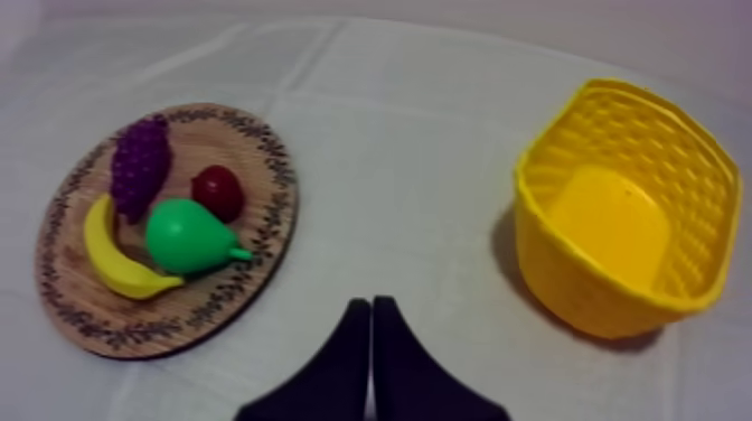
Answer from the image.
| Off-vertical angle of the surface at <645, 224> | 89° |
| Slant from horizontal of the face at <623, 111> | 78° |
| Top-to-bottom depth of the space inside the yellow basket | 10.1 centimeters |
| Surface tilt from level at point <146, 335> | 6° |
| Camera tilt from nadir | 35° |
